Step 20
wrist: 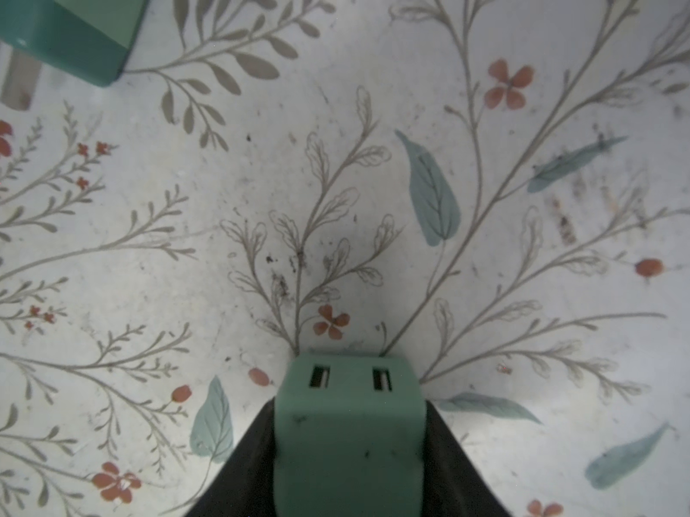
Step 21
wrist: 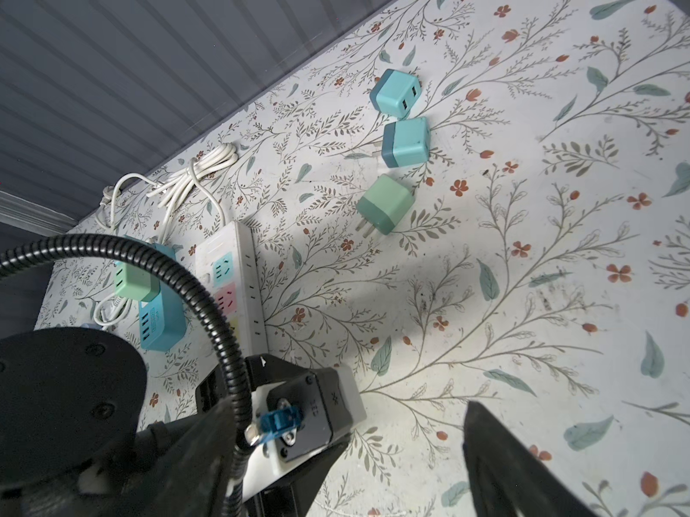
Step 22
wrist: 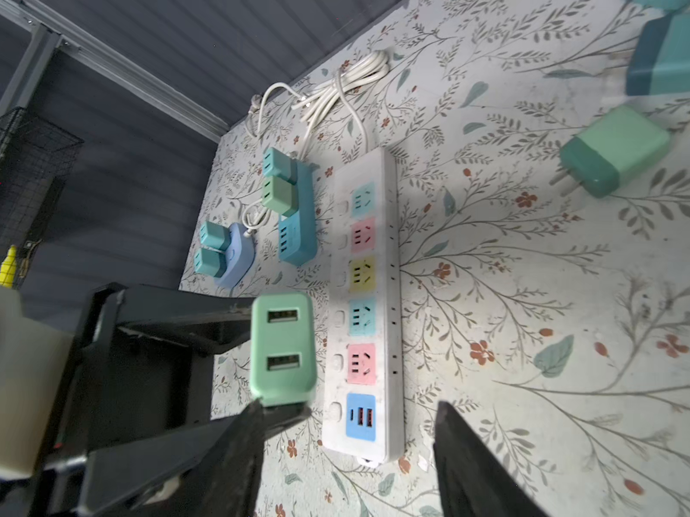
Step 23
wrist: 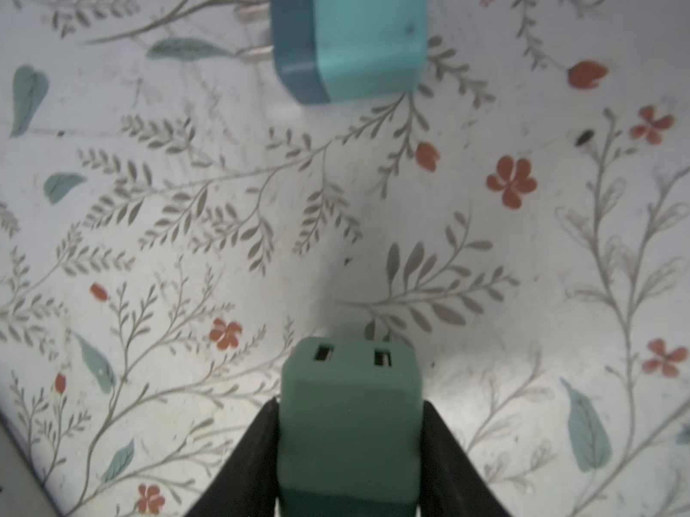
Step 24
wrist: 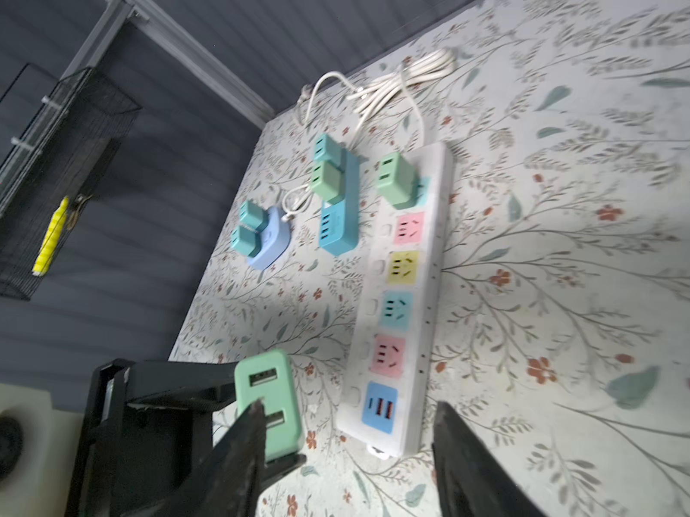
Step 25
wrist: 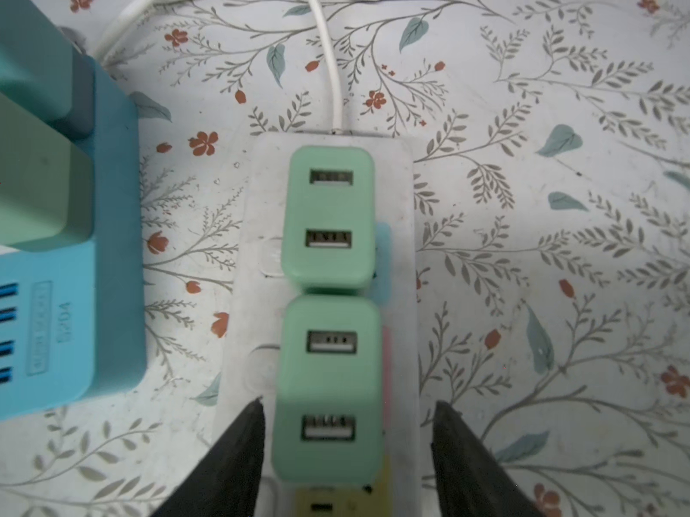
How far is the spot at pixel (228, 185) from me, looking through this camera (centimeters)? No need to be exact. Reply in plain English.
From the viewpoint of this photo, the spot at pixel (228, 185) is 17 centimeters away.
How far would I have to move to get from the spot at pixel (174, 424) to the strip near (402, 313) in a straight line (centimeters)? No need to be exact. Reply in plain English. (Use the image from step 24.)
The straight-line distance between the spot at pixel (174, 424) and the strip near (402, 313) is 19 centimeters.
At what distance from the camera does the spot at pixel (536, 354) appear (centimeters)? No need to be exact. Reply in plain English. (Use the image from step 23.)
The spot at pixel (536, 354) is at a depth of 11 centimeters.
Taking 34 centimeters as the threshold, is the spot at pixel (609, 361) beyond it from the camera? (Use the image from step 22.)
no
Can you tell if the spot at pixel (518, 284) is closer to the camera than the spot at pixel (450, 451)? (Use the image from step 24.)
no
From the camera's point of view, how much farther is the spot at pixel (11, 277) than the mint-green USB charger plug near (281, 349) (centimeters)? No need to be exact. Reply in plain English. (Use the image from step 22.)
Seen from the camera, the spot at pixel (11, 277) lies further off than the mint-green USB charger plug near (281, 349) by about 35 centimeters.
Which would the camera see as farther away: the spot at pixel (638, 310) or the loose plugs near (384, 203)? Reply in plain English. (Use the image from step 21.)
Seen from the camera, of the spot at pixel (638, 310) and the loose plugs near (384, 203) the further one is the loose plugs near (384, 203).
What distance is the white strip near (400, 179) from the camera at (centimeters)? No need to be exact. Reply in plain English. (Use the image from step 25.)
The z-distance from the camera to the white strip near (400, 179) is 13 centimeters.
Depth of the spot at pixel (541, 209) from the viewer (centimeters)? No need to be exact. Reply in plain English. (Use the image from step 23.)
The spot at pixel (541, 209) is at a depth of 10 centimeters.
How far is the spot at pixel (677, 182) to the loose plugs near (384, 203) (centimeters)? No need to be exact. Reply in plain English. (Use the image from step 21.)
The distance from the spot at pixel (677, 182) to the loose plugs near (384, 203) is 22 centimeters.
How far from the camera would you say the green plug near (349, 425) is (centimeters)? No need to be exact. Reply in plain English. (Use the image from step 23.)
From where the picture was taken, the green plug near (349, 425) is about 8 centimeters away.
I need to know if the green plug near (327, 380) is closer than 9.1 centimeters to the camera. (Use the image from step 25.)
yes
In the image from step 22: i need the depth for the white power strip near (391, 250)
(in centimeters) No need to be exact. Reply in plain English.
The camera is separated from the white power strip near (391, 250) by 31 centimeters.
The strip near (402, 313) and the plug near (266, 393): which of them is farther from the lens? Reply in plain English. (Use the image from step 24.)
Of the strip near (402, 313) and the plug near (266, 393), the camera is farther from the strip.
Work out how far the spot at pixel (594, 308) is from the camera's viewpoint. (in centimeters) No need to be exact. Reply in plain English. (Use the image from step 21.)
The camera sees the spot at pixel (594, 308) at a depth of 20 centimeters.
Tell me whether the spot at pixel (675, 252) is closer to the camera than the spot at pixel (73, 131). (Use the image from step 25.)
no
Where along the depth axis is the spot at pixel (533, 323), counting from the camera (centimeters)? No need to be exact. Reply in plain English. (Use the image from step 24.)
The spot at pixel (533, 323) sits 23 centimeters from the camera.
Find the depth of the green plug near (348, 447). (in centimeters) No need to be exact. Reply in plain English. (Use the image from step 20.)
The camera depth at the green plug near (348, 447) is 8 centimeters.
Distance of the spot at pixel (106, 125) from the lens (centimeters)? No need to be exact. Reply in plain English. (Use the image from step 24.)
The range from the camera to the spot at pixel (106, 125) is 57 centimeters.
